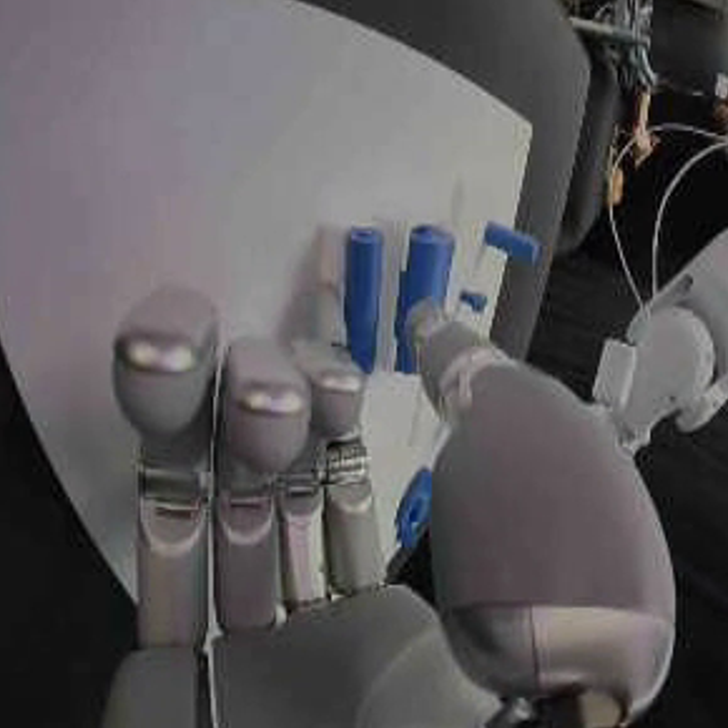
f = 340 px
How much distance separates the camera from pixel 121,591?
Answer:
I'd estimate 112 millimetres.
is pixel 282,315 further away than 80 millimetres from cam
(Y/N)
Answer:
Y
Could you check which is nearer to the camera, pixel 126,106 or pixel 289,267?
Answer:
That would be pixel 126,106.
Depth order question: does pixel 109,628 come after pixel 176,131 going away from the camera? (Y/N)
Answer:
Y
